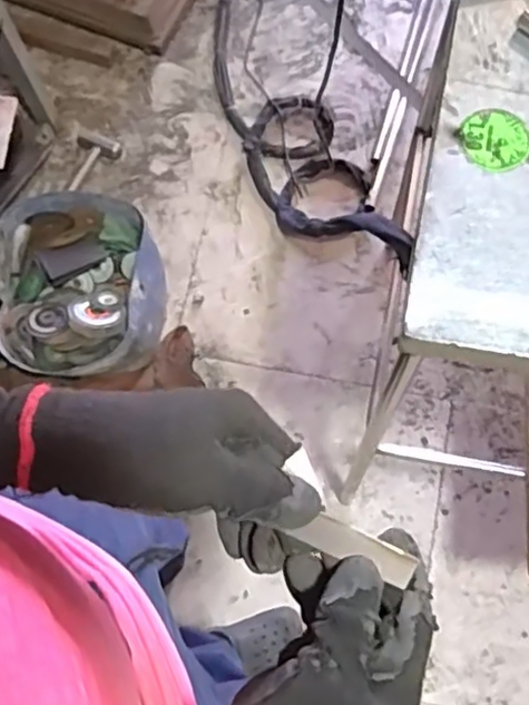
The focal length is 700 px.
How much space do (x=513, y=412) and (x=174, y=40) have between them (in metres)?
1.248

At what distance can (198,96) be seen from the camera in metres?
1.797

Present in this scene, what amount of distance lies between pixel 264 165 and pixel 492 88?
105.5cm

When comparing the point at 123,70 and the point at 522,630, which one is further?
the point at 123,70

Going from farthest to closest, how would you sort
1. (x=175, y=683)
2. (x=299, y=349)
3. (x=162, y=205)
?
(x=162, y=205) → (x=299, y=349) → (x=175, y=683)

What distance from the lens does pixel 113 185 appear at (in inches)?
68.09

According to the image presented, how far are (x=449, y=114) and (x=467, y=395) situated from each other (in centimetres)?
92.6

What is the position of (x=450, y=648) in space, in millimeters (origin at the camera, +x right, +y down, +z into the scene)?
(366, 584, 1323)

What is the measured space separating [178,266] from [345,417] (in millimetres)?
516

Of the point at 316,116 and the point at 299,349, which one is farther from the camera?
the point at 316,116

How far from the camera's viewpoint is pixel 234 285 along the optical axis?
1.612 meters

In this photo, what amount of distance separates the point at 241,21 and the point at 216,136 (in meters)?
0.357

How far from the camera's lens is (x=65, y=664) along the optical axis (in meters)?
0.342

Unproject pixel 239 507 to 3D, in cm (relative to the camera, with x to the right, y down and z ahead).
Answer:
(-1.3, 8.2, 37.1)

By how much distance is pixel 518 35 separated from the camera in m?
0.699

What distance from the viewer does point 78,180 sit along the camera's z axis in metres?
1.746

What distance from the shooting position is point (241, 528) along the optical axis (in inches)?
17.41

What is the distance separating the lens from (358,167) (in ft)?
5.502

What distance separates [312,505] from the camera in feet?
1.261

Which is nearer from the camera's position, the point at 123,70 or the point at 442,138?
the point at 442,138

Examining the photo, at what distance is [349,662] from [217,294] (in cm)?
129.8

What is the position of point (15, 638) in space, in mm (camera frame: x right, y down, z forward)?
(-114, 132, 325)

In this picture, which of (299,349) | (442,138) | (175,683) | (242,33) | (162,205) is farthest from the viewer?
(242,33)
